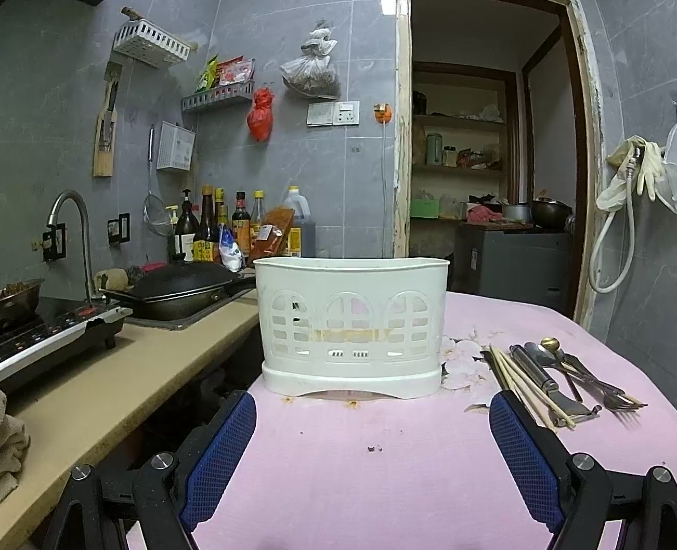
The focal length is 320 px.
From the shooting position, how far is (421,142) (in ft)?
6.99

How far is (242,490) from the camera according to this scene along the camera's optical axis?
16.7cm

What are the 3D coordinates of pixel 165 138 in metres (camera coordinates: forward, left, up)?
(0.865, 0.571, 0.455)

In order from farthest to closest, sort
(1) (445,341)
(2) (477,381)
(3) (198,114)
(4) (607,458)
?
(3) (198,114) > (1) (445,341) > (2) (477,381) > (4) (607,458)

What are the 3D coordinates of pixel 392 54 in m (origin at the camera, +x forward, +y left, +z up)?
(0.892, -0.160, 0.759)

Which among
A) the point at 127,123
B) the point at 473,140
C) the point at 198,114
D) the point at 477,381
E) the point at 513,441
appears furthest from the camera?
the point at 473,140

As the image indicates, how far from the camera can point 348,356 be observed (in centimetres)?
28.2

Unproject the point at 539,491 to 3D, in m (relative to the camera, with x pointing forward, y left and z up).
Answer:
(0.056, -0.052, -0.055)

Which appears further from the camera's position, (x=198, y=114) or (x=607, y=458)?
(x=198, y=114)

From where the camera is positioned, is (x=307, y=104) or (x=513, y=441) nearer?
(x=513, y=441)

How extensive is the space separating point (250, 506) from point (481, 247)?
4.471 ft

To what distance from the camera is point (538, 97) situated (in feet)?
4.98

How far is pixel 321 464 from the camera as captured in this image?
197 millimetres

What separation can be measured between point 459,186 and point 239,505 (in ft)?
7.69

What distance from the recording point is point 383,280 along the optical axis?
0.878 ft

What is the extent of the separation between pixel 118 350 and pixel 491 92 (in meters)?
2.63

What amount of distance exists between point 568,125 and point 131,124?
1.86 meters

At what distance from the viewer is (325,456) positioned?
20.6 cm

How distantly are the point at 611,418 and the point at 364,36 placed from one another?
3.987 feet

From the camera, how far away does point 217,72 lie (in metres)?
0.94

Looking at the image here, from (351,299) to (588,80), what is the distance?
1.27 metres

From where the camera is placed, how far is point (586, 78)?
75.1cm
